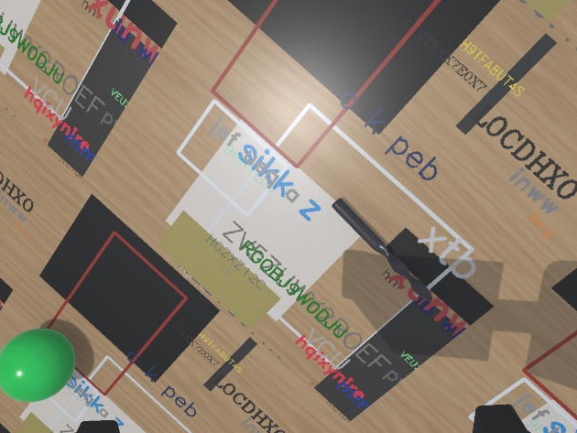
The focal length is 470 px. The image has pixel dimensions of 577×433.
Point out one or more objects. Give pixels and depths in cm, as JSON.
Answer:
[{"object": "ball", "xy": [35, 364], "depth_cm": 25.0}]

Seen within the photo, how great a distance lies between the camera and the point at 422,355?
0.223 metres

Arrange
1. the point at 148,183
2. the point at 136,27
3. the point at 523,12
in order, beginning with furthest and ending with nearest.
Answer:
the point at 148,183, the point at 136,27, the point at 523,12

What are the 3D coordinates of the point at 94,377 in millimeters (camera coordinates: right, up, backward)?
(-117, -97, -286)

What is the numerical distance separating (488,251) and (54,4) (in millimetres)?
231

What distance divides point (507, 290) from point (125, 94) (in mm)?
198

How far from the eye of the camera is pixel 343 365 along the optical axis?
0.775ft

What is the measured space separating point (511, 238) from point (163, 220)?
16.4 centimetres

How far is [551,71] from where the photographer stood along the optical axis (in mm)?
178

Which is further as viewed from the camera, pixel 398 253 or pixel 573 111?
pixel 398 253

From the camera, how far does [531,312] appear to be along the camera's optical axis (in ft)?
0.668

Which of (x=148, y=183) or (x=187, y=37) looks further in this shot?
(x=148, y=183)

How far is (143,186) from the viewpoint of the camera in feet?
0.788

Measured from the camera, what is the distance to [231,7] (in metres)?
0.204

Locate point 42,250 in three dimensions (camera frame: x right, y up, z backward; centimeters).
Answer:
(-14.0, -1.9, -27.0)

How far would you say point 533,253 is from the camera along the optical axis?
19.7 centimetres

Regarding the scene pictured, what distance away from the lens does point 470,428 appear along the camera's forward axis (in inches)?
8.92

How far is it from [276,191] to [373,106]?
0.059 meters
